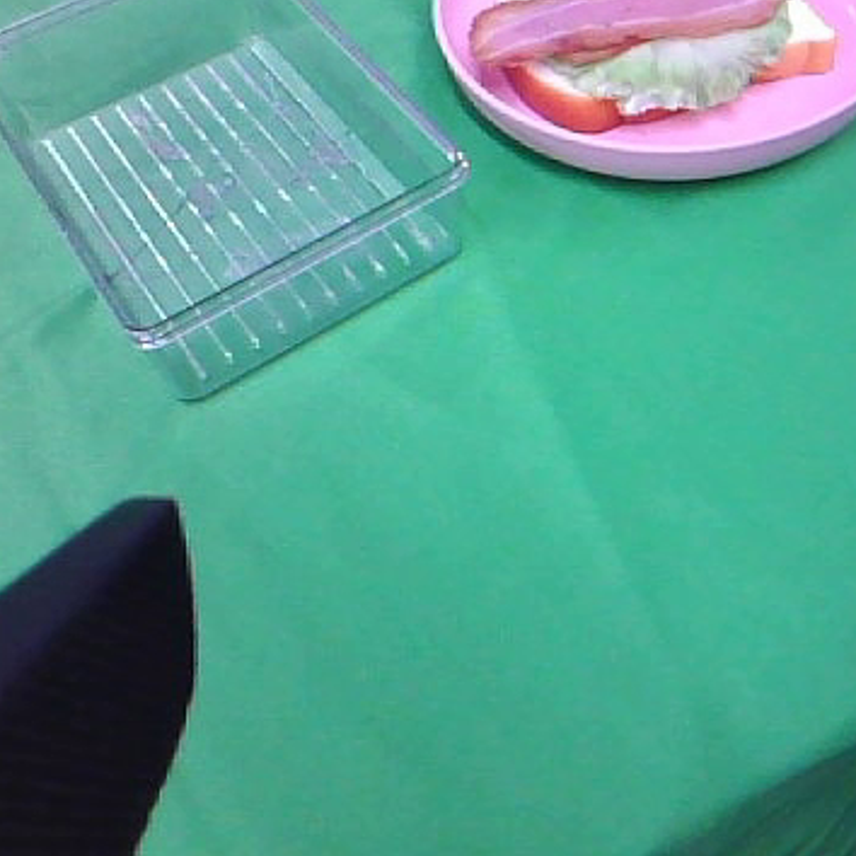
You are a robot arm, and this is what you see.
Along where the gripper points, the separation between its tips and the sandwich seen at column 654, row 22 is 40.7 cm.
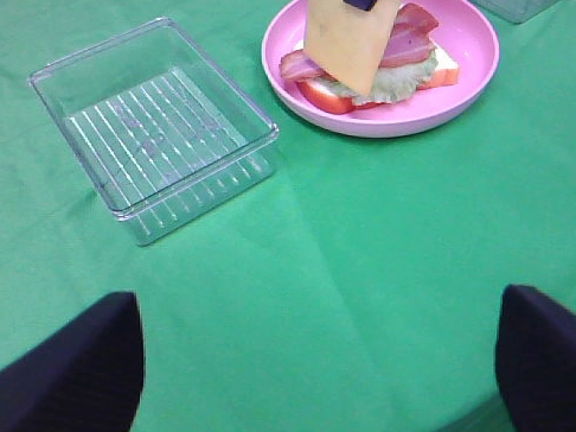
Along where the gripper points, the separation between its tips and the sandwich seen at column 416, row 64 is 40.8 cm.
